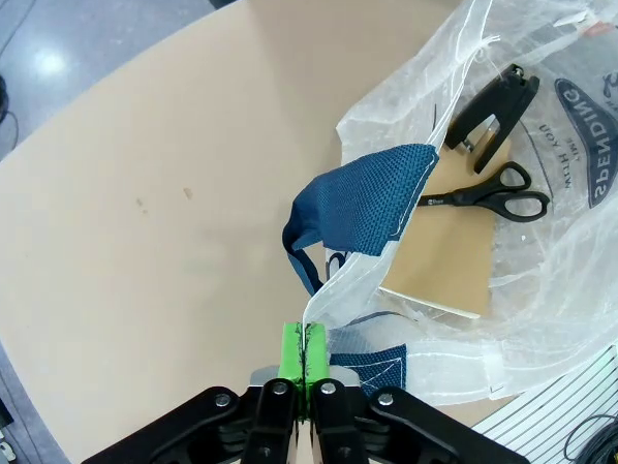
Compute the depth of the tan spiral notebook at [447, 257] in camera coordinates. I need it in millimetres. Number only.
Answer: 334
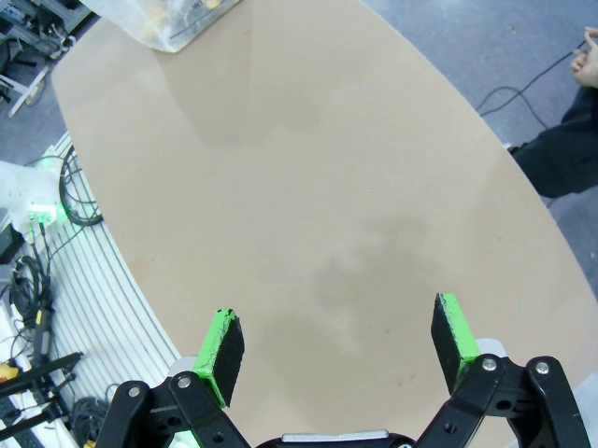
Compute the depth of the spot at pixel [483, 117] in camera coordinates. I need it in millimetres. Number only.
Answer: 1294
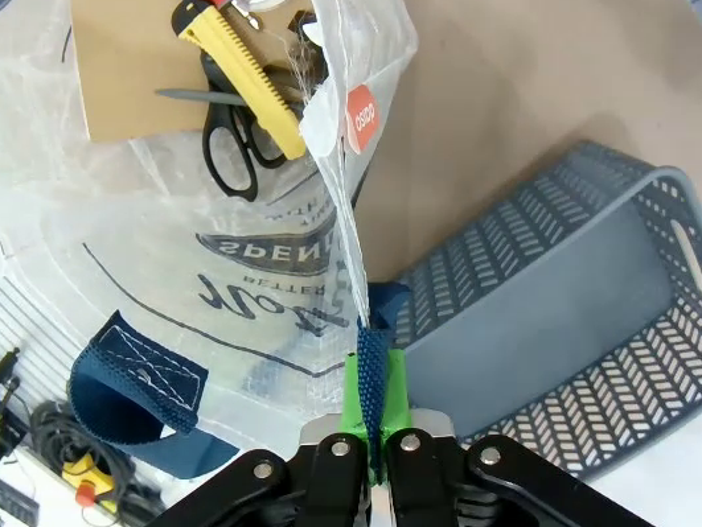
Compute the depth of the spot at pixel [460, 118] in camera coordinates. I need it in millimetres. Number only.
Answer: 363
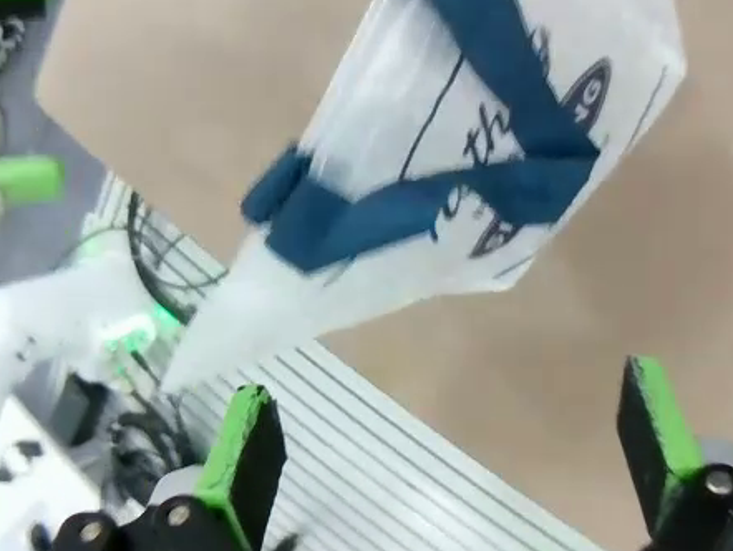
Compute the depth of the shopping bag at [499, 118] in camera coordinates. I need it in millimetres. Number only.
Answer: 301
